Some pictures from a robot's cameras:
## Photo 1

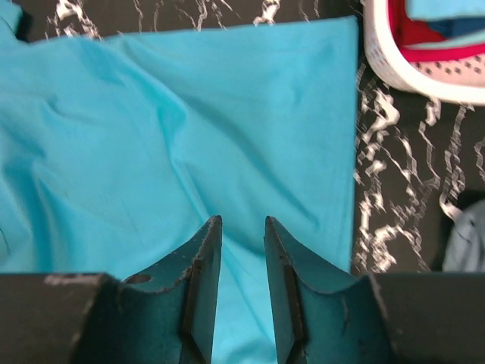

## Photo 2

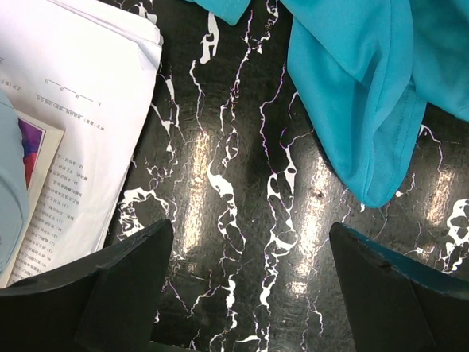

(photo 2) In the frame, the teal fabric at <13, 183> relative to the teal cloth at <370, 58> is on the left.
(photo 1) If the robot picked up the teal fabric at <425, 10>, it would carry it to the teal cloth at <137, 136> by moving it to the left in the frame.
